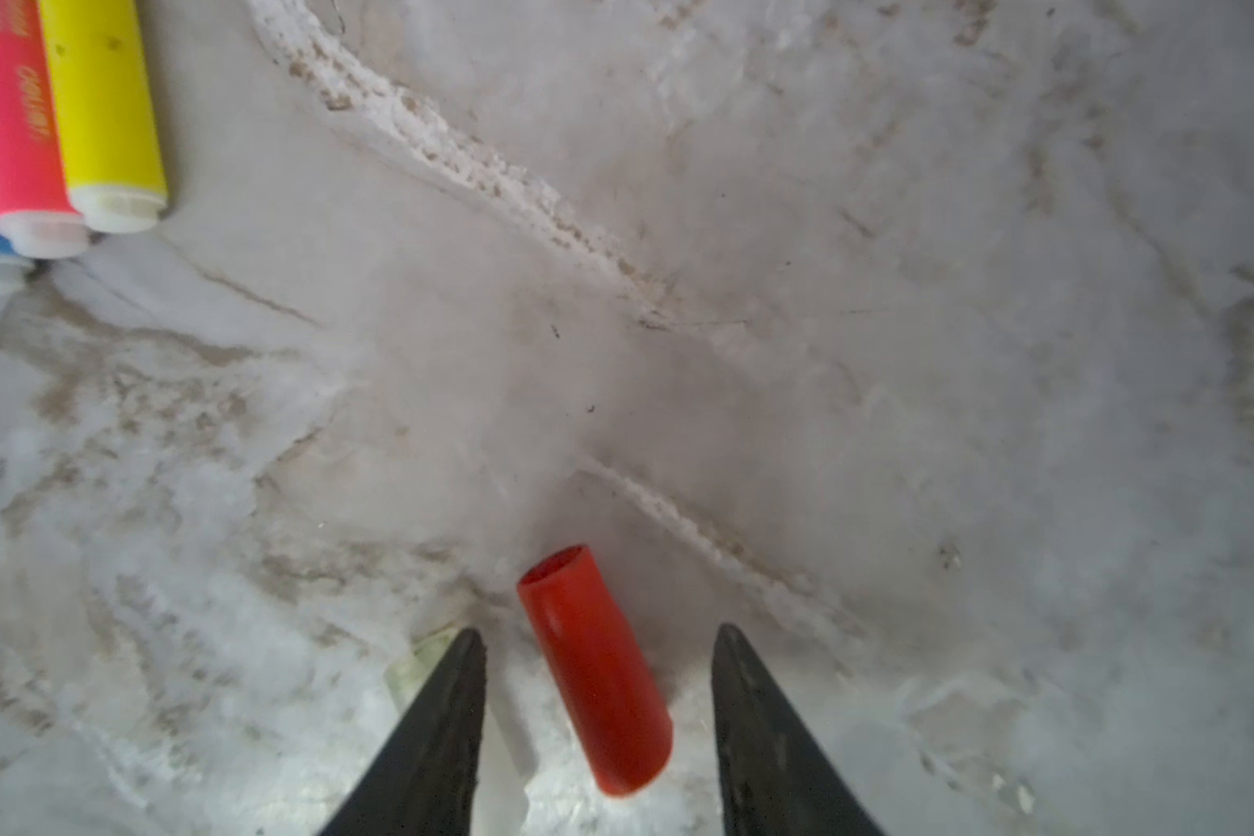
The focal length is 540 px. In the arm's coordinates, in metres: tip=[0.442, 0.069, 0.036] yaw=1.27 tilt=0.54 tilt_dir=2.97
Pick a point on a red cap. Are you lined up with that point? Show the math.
Red cap: at (619, 712)
Going straight down, the gripper lands at: (594, 643)
Offset right in the picture ≈ 0.005 m
Offset up in the picture ≈ -0.011 m
Picture right, in the arm's axes = (cos(yaw), sin(yaw)) = (cos(1.27), sin(1.27)) = (0.296, 0.955)
Picture up, in the arm's axes = (-sin(yaw), cos(yaw)) = (-0.955, 0.296)
Move = offset right × picture right + offset up × picture up = 0.005 × (0.296, 0.955) + (-0.011) × (-0.955, 0.296) = (0.012, 0.002) m
Goal = tip + move = (0.442, 0.069) + (0.012, 0.002) = (0.454, 0.071) m
Distance to move = √(0.012² + 0.002²) = 0.012 m
Lined up (within 0.02 m)? 0.012 < 0.02, so yes
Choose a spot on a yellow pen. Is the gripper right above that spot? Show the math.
Yellow pen: at (102, 99)
Going straight down, the gripper lands at: (594, 643)
Offset right in the picture ≈ -0.096 m
Offset up in the picture ≈ 0.097 m
Picture right, in the arm's axes = (cos(yaw), sin(yaw)) = (cos(1.27), sin(1.27)) = (0.296, 0.955)
Picture up, in the arm's axes = (-sin(yaw), cos(yaw)) = (-0.955, 0.296)
Move = offset right × picture right + offset up × picture up = -0.096 × (0.296, 0.955) + 0.097 × (-0.955, 0.296) = (-0.121, -0.063) m
Goal = tip + move = (0.442, 0.069) + (-0.121, -0.063) = (0.321, 0.006) m
Distance to move = √((-0.121)² + (-0.063)²) = 0.136 m
Lined up (within 0.02 m)? 0.136 ≥ 0.02, so no
